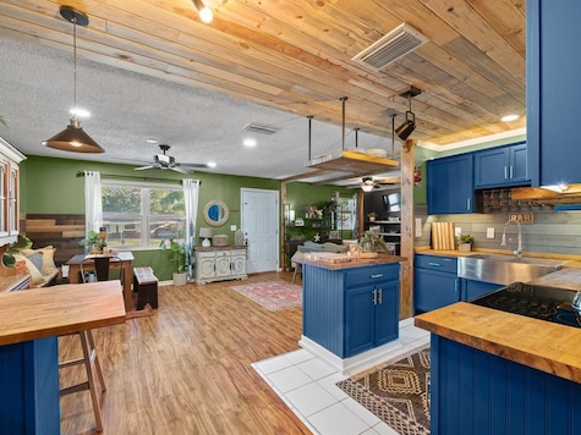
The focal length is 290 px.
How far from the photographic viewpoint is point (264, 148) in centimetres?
457

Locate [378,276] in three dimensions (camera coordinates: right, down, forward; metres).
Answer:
(0.86, 0.57, 2.77)

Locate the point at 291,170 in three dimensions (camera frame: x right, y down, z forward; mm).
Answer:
(55, -1039, 6494)

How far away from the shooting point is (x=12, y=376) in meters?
1.21

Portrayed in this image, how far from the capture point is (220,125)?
11.6 ft

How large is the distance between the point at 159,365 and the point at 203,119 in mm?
2555

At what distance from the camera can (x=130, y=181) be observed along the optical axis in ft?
19.9

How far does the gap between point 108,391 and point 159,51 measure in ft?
8.37

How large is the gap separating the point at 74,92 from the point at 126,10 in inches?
61.4

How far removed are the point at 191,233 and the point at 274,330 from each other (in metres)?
3.58

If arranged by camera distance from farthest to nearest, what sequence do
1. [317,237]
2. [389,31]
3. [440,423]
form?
[317,237] → [389,31] → [440,423]

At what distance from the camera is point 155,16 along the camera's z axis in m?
1.63

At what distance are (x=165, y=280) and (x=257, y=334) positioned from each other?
3.60 m

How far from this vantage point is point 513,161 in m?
3.33

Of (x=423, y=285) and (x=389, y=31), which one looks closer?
(x=389, y=31)

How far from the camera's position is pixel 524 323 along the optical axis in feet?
3.50

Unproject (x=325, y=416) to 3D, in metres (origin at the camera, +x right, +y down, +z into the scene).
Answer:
(0.25, 1.37, 1.99)

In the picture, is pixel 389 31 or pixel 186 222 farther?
pixel 186 222

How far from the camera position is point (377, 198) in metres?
7.79

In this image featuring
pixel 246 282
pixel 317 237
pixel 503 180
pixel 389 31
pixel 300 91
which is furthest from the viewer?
pixel 317 237

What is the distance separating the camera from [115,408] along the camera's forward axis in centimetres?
217

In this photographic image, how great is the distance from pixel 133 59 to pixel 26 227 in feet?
15.9

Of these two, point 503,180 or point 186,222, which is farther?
point 186,222
